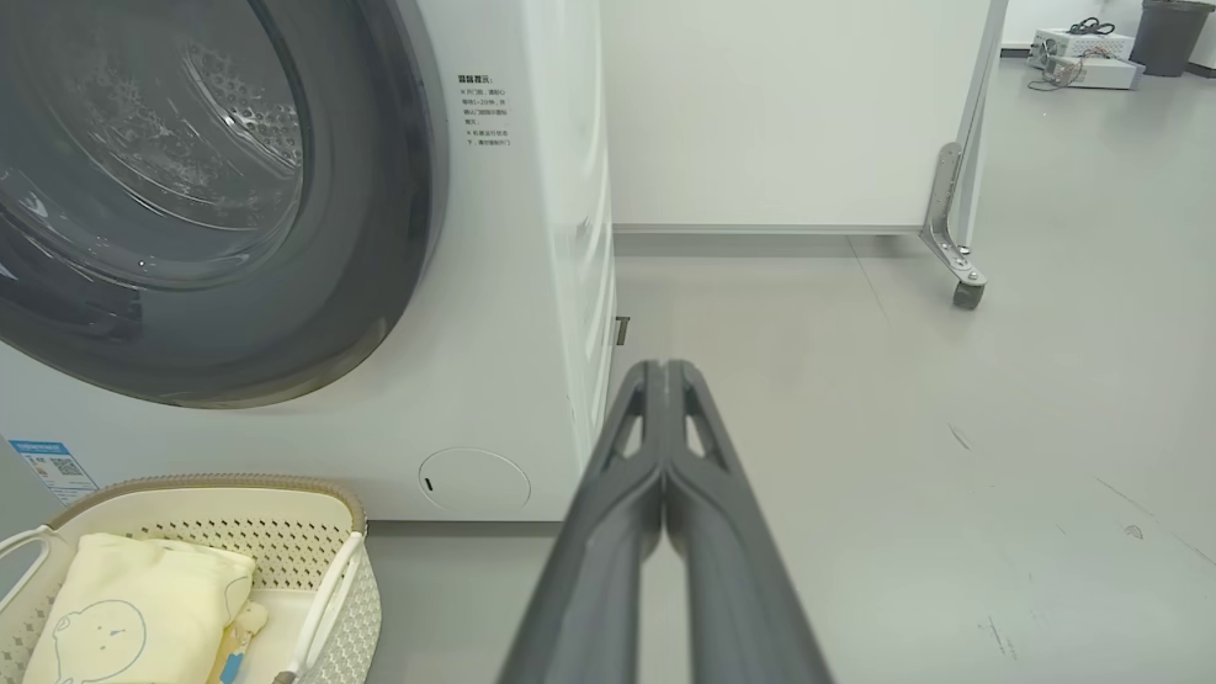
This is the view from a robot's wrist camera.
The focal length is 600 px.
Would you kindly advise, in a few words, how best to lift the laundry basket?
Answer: Use both side handles, keeping it level.
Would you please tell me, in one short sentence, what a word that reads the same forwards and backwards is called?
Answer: Such a word is called a palindrome.
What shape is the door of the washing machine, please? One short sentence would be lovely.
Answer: The washing machine door is round.
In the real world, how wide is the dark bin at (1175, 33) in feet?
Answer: I'd estimate 0.7 feet.
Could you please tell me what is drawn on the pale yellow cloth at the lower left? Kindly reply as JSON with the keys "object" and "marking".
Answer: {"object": "pale yellow cloth", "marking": "simple line-drawn cartoon face"}
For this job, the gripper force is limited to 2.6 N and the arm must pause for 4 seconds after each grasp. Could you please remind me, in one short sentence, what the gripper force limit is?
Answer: The gripper force limit is 2.6 N.
